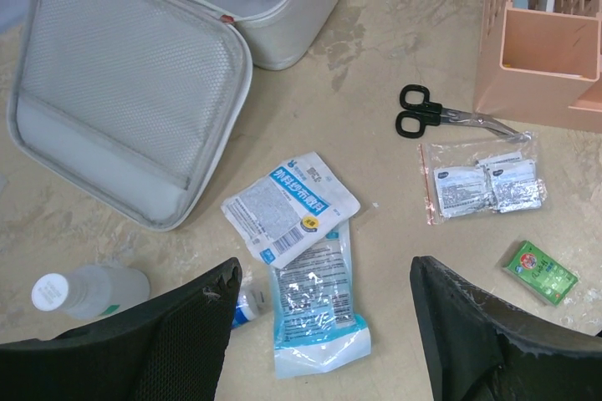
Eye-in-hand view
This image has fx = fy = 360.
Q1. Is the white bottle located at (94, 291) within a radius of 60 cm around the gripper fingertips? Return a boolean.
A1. True

